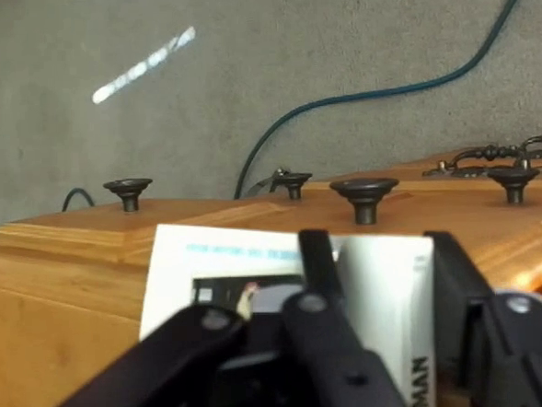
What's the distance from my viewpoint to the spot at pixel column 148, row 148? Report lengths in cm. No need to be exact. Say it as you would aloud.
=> One hundred fifty-three centimetres.
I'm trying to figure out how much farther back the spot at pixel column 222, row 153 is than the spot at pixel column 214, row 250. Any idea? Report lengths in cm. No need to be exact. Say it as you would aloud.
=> One hundred eighteen centimetres.
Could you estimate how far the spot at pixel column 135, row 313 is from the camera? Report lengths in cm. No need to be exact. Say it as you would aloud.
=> Twenty-six centimetres.
